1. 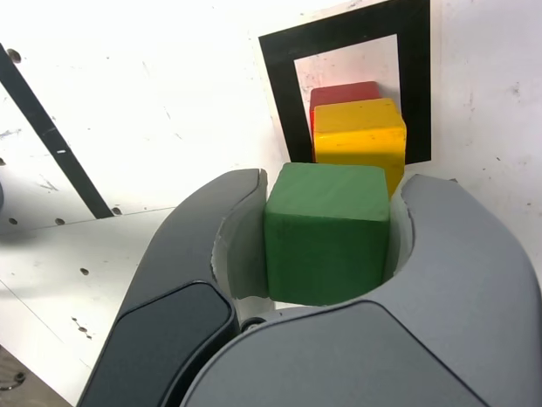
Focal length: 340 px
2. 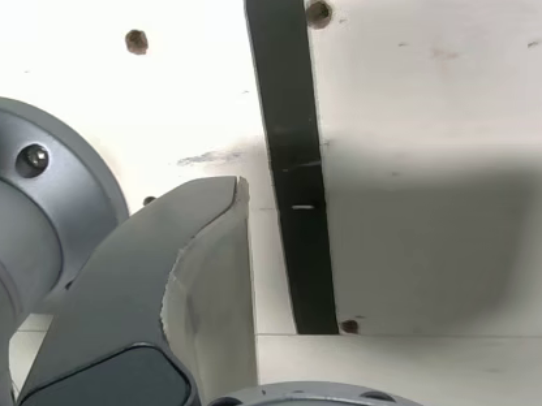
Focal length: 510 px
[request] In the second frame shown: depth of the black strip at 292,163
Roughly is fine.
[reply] It's 197 millimeters away.
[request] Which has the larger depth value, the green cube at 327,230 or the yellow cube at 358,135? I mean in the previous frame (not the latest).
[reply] The yellow cube lies farther out.
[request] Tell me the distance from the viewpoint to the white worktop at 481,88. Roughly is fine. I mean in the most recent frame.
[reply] 175 millimeters or so.
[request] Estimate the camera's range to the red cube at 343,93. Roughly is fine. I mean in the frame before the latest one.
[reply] I'd estimate 206 millimeters.
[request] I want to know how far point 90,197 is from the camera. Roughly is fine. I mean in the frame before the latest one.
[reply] Depth: 297 millimeters.
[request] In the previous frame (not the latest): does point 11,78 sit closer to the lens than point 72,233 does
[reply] Yes
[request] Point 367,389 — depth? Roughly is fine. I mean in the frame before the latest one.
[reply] Looks like 49 millimeters.
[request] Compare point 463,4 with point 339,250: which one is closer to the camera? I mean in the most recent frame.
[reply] The nearer one is point 463,4.
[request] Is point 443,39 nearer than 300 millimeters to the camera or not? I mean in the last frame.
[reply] Yes
